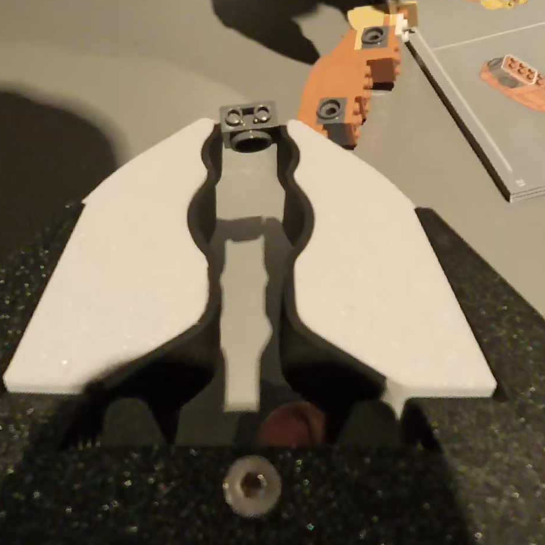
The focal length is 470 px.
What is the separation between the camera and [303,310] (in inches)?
3.04

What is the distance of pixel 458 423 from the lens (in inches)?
2.64

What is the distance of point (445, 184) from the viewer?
0.685 feet

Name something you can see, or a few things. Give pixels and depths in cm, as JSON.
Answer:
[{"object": "small dark grey brick", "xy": [248, 115], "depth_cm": 12.5}, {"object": "orange lego model", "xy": [352, 79], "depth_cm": 21.2}, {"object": "grey table", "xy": [114, 36], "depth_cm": 26.6}]

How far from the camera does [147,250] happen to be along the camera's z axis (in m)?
0.084

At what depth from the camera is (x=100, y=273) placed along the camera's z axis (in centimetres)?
8.0

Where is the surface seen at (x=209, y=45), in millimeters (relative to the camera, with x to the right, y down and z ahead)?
(-37, -135, 256)

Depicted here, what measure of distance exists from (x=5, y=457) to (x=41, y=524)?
12 mm

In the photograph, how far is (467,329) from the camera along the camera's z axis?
0.252ft

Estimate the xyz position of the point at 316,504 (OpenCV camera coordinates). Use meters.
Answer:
(0.004, 0.022, 0.056)

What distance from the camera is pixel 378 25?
0.726 ft

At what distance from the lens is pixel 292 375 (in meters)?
0.083
